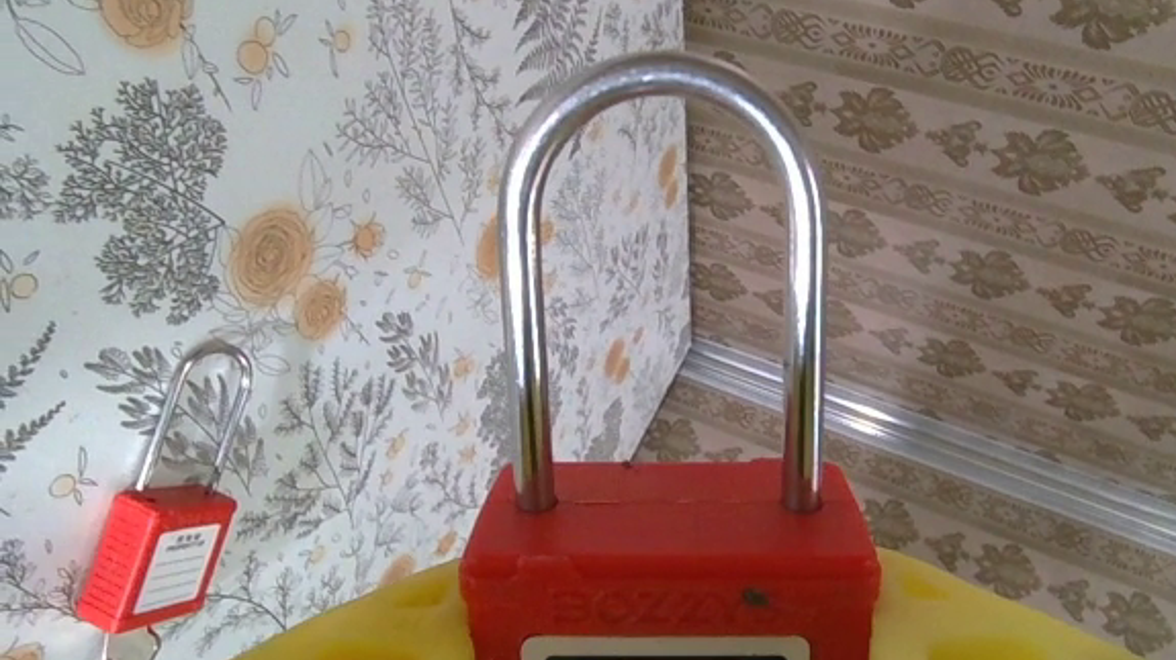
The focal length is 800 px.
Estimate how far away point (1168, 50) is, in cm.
52.6
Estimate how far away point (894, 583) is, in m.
0.082
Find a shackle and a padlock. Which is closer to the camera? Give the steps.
Shackle: at (647, 72), depth ≈ 7.6 cm
Padlock: at (166, 532), depth ≈ 28.0 cm
Depths: 7.6 < 28.0
Closer: shackle
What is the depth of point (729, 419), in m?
1.008
